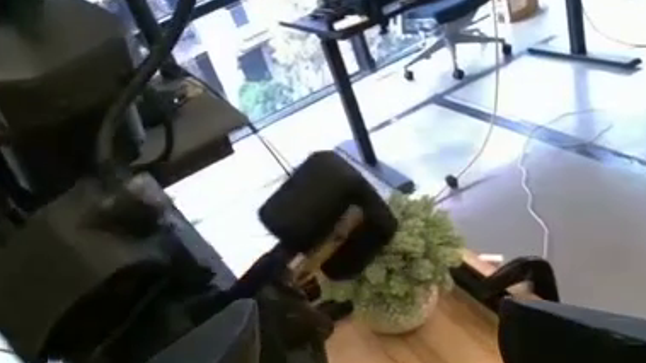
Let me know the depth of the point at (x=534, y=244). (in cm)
192.9 centimetres
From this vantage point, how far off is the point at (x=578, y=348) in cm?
7.6 centimetres
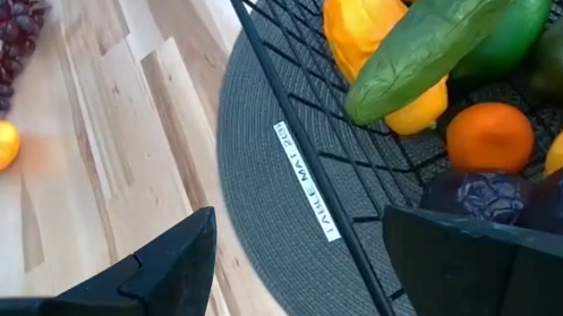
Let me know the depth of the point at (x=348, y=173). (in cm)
26.0 centimetres
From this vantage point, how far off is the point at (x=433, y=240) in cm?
8.1 centimetres
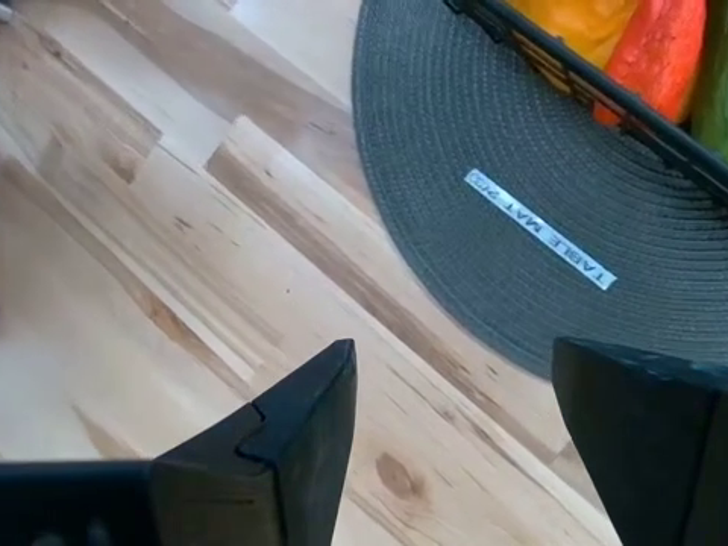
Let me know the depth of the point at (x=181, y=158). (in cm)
33.5 centimetres
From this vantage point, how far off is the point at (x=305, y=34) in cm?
30.7 centimetres
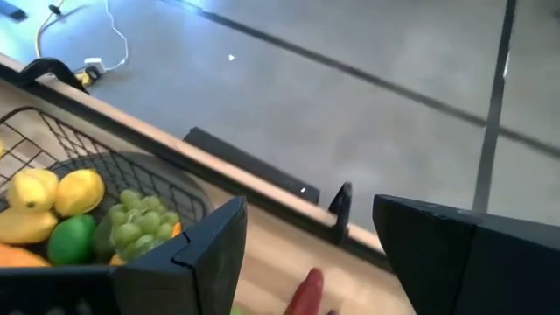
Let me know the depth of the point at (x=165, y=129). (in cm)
150.3 centimetres
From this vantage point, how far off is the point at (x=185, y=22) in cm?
194.8 centimetres
